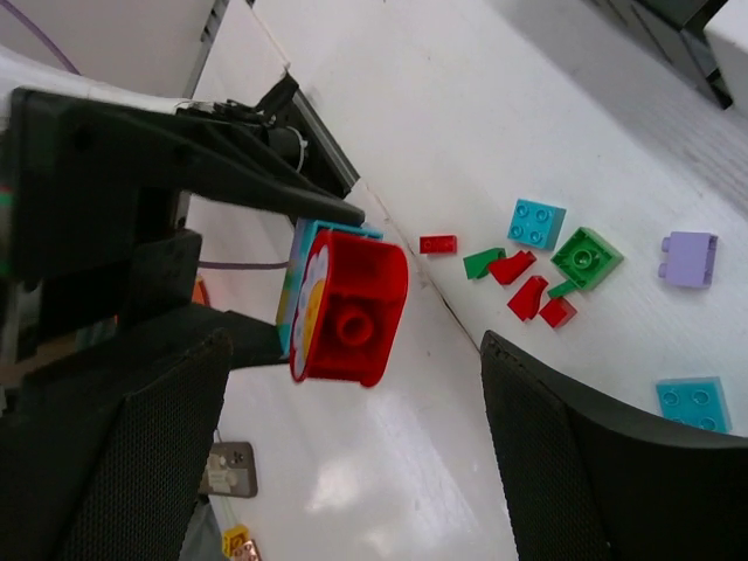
If the light blue lego @ [535, 222] and the lilac brick @ [692, 250] exchange spots in this image, where does the lilac brick @ [692, 250] sit relative to the light blue lego @ [535, 222], right or left? -> Left.
Which way should the gripper drift, left or right, to bump into the lilac brick @ [692, 250]? -> Right.
In normalised coordinates running from -1 at the right edge to +1 at the left edge, is the light blue lego @ [535, 222]'s horizontal coordinate positive or negative? -> Negative.
To push the green brick @ [586, 260] out of the shot without it ever being centred, should the camera turn right or left? -> Left.
